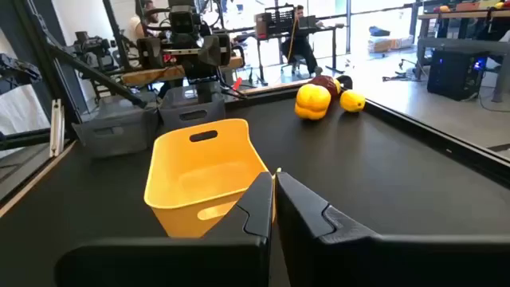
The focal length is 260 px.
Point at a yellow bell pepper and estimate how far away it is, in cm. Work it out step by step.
Position in the image: (314, 96)
Opposite edges: (308, 119), (316, 85)
Span in pixels = sqrt((316 - 308)**2 + (119 - 85)**2) = 35 px
Actual span ~ 7.6 cm
Distance from the camera = focal length * actual span / span in pixels = 260 * 7.6 / 35 = 56.5 cm
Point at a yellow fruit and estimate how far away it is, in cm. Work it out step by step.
Position in the image: (353, 100)
Opposite edges: (341, 96), (363, 107)
Span in pixels = sqrt((363 - 341)**2 + (107 - 96)**2) = 25 px
Actual span ~ 5.5 cm
Distance from the camera = focal length * actual span / span in pixels = 260 * 5.5 / 25 = 57.2 cm
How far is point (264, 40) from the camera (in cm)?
330.6
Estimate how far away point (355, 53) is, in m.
4.073
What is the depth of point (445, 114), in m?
2.486
